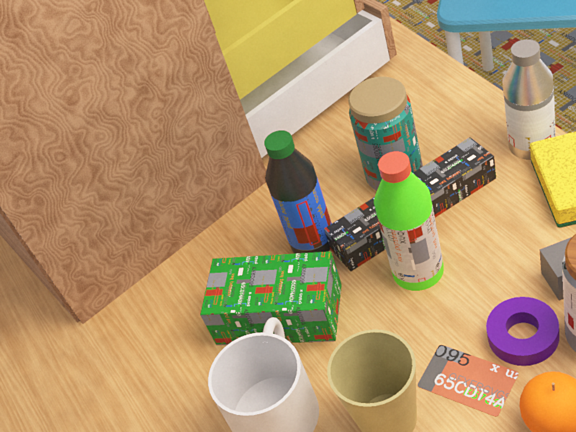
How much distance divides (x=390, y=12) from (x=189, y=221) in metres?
1.720

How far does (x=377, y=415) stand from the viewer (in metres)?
0.834

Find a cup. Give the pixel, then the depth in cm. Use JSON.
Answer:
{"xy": [376, 379], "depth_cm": 91.2}

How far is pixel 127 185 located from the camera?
1032 millimetres

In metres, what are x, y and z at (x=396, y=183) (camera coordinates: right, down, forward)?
(0.105, -0.031, 0.904)

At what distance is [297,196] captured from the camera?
3.267 ft

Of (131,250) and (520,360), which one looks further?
(131,250)

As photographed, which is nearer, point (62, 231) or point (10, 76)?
point (10, 76)

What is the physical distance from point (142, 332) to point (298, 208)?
0.232 m

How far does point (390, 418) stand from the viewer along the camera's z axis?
844 mm

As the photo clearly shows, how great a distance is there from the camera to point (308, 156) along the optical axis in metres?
1.185

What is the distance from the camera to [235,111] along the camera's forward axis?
108.1cm

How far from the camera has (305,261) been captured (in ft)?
3.254

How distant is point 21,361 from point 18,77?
0.360 metres

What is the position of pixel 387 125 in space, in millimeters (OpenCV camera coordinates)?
(109, -99, 1024)

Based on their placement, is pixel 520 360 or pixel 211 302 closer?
pixel 520 360

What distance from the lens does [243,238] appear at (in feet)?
3.670

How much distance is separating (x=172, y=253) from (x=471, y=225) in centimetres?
35.8
